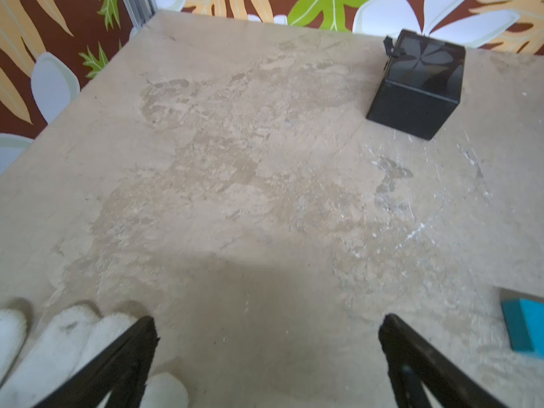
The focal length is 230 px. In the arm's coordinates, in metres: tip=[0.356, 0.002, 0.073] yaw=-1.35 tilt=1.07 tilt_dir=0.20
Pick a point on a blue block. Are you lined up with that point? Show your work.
Blue block: at (541, 338)
Going straight down, the gripper lands at: (269, 342)
Offset right in the picture ≈ 0.163 m
Offset up in the picture ≈ -0.001 m
Picture right, in the arm's axes = (cos(yaw), sin(yaw)) = (cos(-1.35), sin(-1.35)) = (0.219, -0.976)
Picture up, in the arm's axes = (-sin(yaw), cos(yaw)) = (0.976, 0.219)
Move = offset right · picture right + offset up · picture up = 0.163 · (0.219, -0.976) + (-0.001) · (0.976, 0.219) = (0.035, -0.159) m
Target = tip + move = (0.356, 0.002) + (0.035, -0.159) = (0.391, -0.157) m
Distance to move = √(0.035² + (-0.159)²) = 0.163 m
Lined up (within 0.02 m)? 0.163 ≥ 0.02, so no
